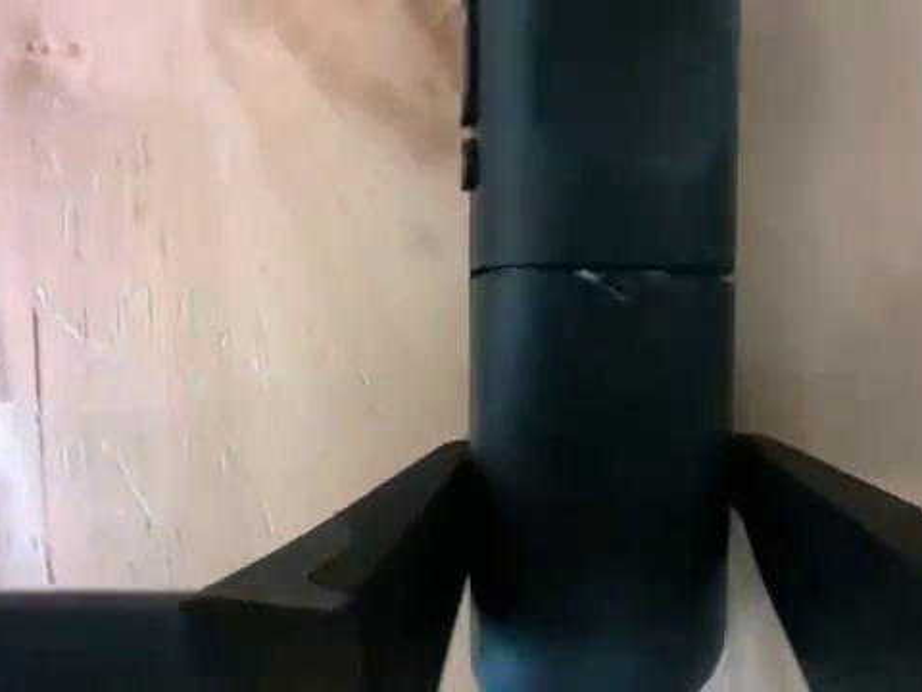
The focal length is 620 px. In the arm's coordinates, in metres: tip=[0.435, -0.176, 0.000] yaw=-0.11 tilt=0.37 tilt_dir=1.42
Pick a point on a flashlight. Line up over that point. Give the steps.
Flashlight: at (602, 443)
Where the gripper would land: (610, 459)
Error right in the image ≈ -0.004 m
Error up in the image ≈ 0.006 m
Image right, in the arm's axes = (cos(yaw), sin(yaw)) = (cos(-0.11), sin(-0.11)) = (0.994, -0.110)
Image up, in the arm's axes = (-sin(yaw), cos(yaw)) = (0.110, 0.994)
Move = error right * image right + error up * image up = -0.004 * (0.994, -0.110) + 0.006 * (0.110, 0.994) = (-0.003, 0.006) m
Target = tip + move = (0.435, -0.176) + (-0.003, 0.006) = (0.432, -0.170) m
Distance to move = sqrt((-0.003)^2 + 0.006^2) = 0.007 m
Lined up already (within 0.02 m)? 0.007 < 0.02, so yes
